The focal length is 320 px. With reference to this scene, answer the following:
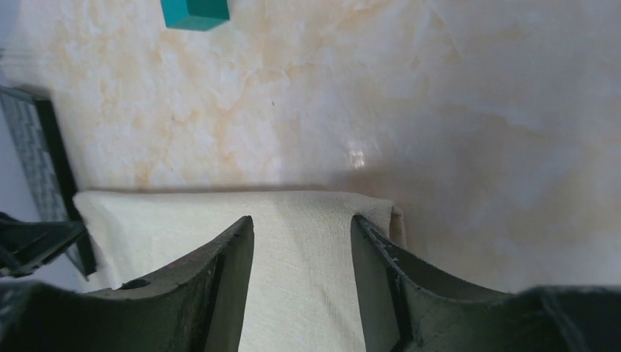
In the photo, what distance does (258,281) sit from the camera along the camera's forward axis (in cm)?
22.5

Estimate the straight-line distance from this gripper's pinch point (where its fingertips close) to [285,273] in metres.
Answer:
0.07

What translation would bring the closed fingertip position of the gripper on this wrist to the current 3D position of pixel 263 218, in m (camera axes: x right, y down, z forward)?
(-0.026, 0.005, 0.049)

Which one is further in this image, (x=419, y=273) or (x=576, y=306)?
(x=419, y=273)

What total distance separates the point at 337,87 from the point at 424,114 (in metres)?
0.04

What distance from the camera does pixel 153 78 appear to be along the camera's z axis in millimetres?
245

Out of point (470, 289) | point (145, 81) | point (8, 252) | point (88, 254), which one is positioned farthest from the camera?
point (88, 254)

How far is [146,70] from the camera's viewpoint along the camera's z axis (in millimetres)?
248

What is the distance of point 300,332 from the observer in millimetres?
208

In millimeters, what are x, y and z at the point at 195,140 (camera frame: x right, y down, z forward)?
(-83, -27, 228)

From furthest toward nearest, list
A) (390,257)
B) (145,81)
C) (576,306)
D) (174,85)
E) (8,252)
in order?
(8,252)
(145,81)
(174,85)
(390,257)
(576,306)

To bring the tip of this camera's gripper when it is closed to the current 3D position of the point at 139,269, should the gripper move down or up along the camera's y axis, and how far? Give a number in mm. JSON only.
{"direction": "down", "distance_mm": 96}

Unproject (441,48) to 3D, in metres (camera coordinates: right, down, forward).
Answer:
(0.045, -0.044, 0.108)

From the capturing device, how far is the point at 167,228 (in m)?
0.31

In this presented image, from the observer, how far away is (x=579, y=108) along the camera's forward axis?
89mm

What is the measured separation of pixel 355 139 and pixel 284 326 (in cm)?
14.8

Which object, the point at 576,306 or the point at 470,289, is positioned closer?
the point at 576,306

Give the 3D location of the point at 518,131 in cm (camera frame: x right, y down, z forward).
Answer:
(6.6, -1.5, 10.0)

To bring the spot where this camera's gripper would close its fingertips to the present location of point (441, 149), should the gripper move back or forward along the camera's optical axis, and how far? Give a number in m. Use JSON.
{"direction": "back", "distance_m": 0.032}

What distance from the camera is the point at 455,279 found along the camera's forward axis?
79mm

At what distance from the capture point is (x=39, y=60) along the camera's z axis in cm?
44.4

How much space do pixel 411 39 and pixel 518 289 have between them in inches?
3.87

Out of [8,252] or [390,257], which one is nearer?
[390,257]

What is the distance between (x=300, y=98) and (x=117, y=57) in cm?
21.8

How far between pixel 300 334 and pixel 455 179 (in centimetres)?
15.0

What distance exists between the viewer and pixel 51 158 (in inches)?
18.69

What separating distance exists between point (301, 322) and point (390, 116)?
146mm
